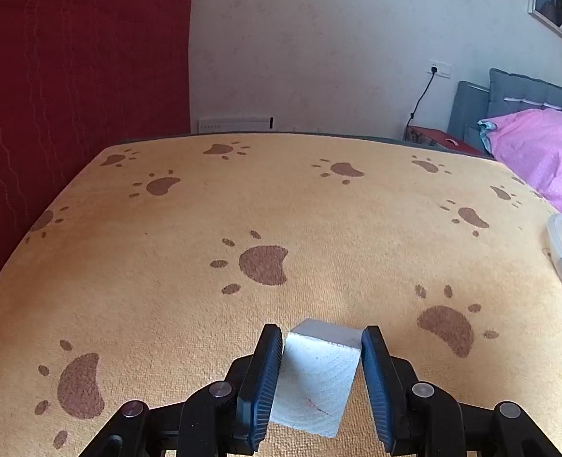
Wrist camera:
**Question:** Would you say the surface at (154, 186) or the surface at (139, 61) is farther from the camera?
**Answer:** The surface at (139, 61)

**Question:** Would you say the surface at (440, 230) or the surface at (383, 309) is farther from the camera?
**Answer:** The surface at (440, 230)

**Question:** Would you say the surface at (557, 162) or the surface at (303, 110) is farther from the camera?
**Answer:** The surface at (303, 110)

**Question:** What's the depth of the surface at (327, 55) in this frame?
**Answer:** 135.3 centimetres

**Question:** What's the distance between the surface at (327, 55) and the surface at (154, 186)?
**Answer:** 139.2 centimetres

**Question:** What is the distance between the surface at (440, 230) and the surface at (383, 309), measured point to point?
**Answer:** 13.0 centimetres

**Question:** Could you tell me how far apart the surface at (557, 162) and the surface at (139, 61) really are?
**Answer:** 154.9 centimetres

